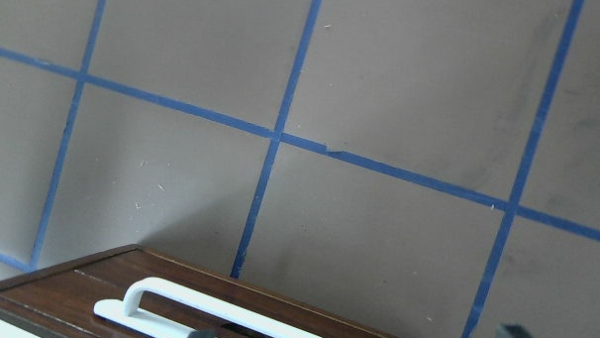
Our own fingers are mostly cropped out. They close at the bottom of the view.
Q: State whether the white bar handle appears left or right of the gripper.
A: left
Q: How far ahead of the fingertips, in the direction they point, is the white bar handle?
A: approximately 152mm
